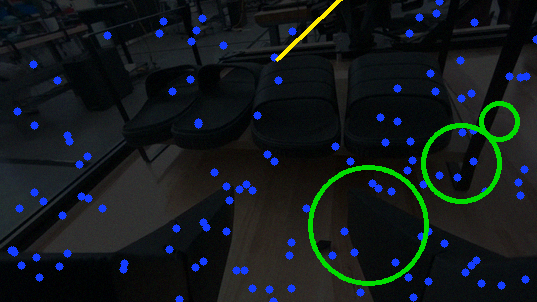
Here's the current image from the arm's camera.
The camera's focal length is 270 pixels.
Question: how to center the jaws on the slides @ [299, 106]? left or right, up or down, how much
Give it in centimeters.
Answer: 2.0 cm to the right, 0.3 cm up

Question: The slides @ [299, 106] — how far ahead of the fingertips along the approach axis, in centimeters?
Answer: about 19.7 cm

